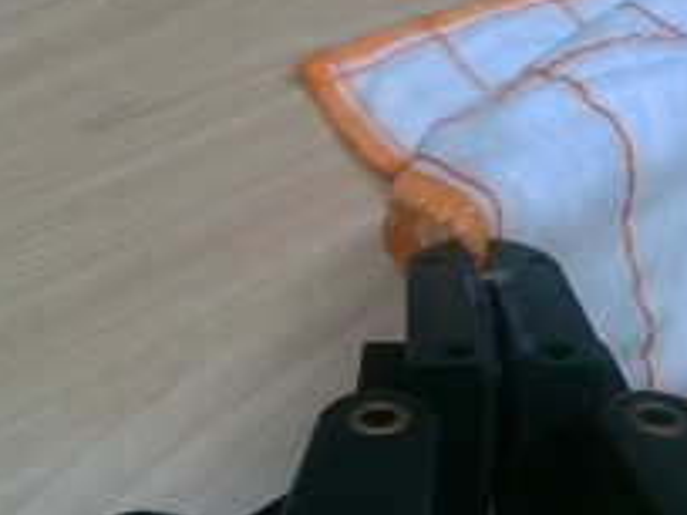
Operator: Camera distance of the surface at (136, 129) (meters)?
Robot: Approximately 0.221 meters.
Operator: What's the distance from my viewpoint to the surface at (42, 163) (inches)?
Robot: Estimated at 8.5 inches.
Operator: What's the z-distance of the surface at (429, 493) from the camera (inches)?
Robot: It's roughly 2.4 inches from the lens.
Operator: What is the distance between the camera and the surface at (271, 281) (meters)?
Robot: That's 0.182 meters.
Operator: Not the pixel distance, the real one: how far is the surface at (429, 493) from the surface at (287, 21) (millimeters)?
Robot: Close to 212 millimeters.
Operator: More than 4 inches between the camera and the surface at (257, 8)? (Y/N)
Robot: Y.
